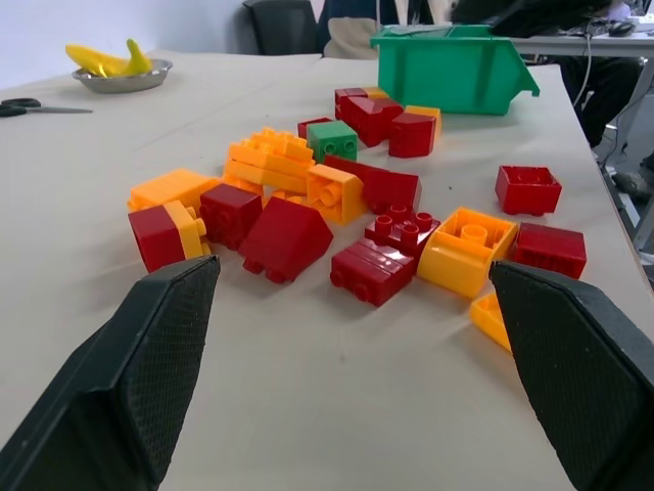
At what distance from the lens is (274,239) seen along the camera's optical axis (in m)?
0.216

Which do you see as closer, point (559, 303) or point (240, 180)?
point (559, 303)

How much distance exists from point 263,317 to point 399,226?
0.088 metres

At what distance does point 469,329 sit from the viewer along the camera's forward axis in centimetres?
18.2

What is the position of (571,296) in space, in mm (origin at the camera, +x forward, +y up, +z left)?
(73, -9, -45)

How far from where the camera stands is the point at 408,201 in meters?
0.243

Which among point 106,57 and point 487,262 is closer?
point 487,262

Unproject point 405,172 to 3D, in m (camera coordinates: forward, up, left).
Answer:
(0.333, 0.062, -0.064)

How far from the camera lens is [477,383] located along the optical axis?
6.26 inches

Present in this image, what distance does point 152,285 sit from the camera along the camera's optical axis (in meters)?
0.075

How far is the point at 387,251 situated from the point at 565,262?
8.7 centimetres

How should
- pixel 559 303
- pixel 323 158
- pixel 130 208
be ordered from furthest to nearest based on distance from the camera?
pixel 323 158 > pixel 130 208 > pixel 559 303

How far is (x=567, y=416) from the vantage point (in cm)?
7.1

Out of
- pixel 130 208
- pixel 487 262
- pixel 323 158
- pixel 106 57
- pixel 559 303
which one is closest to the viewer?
pixel 559 303

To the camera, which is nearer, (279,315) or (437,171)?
(279,315)

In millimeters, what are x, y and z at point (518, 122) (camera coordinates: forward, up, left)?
(433, 135, -207)

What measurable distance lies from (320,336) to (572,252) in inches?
5.17

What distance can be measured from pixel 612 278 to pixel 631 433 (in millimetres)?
181

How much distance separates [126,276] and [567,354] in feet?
0.723

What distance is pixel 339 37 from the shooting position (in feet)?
3.535

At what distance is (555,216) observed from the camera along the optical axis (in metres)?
0.264

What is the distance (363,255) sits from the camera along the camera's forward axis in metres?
0.208
